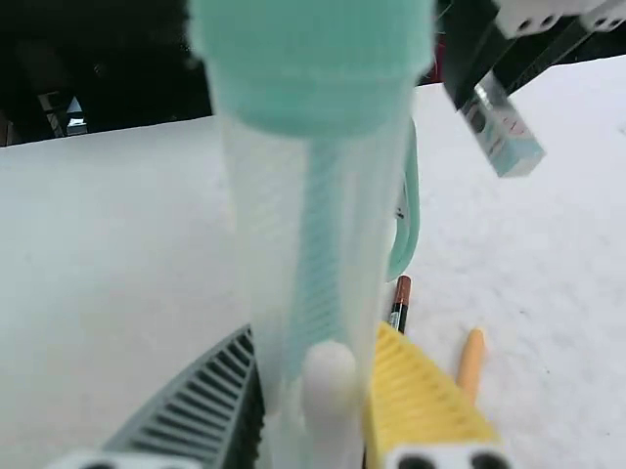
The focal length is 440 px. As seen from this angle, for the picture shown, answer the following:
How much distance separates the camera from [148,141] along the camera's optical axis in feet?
1.41

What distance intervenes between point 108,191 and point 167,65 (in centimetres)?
23.3

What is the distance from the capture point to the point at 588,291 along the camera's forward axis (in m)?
0.30

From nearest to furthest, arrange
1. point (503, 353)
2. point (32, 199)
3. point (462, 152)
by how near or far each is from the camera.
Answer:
point (503, 353) < point (32, 199) < point (462, 152)

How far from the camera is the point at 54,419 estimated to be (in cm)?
23.1

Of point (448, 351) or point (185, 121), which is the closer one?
point (448, 351)

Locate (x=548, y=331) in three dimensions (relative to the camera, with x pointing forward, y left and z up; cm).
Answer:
(27.6, -14.6, -6.2)

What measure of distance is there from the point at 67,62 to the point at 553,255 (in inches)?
22.00

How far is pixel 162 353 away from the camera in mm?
261

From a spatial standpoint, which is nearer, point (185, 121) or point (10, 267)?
point (10, 267)

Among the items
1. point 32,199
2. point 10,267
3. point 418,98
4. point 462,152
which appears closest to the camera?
point 10,267

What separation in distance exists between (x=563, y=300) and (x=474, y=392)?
0.10 m

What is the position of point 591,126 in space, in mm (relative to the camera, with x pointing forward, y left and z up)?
(465, -291, 112)

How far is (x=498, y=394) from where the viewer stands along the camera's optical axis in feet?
0.80

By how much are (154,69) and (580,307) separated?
0.51 metres

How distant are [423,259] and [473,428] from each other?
24.4 centimetres

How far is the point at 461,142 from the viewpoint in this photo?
43.8cm

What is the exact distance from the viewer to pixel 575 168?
0.41m

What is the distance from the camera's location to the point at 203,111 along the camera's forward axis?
1.917ft

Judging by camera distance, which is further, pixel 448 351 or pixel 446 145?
pixel 446 145

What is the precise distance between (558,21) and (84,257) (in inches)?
12.35

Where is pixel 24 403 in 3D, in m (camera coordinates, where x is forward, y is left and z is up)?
(0.238, 0.156, -0.092)

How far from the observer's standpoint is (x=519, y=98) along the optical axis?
0.51 meters
